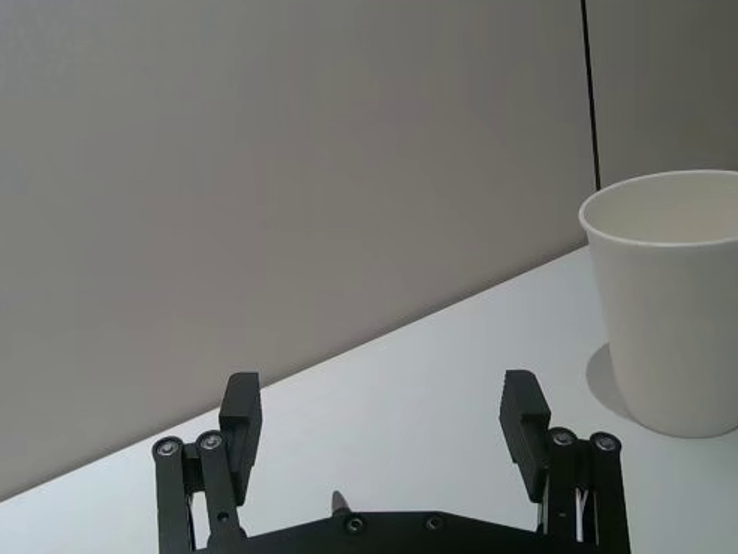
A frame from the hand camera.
Query: What's the depth of pixel (x=586, y=292) in this frame? Answer in cm. No need to be exact. Write numbers in words.
Result: Forty-three centimetres.
Query: How far does pixel (x=457, y=402) lie from the point of view of this shot? Answer in cm. No need to be exact. Write numbers in words.
Result: Thirty-six centimetres.
Query: Along the optical axis, what's the offset from pixel (x=310, y=6) to pixel (x=547, y=12)? Answer in cm. No need to be exact. Write numbers in words.
Result: Seven centimetres.
Query: Compute the depth of pixel (x=204, y=384) in camera coordinates. Answer in cm. No need to be exact. Write numbers in words.
Result: Forty-one centimetres.
Query: Please verify whether the lens is less than 20 centimetres from pixel (x=601, y=328).
Result: Nope.
Query: Looking at this photo, what's the depth of pixel (x=220, y=273)? Answer in cm. No need to be exact. Write numbers in words.
Result: Thirty-nine centimetres.
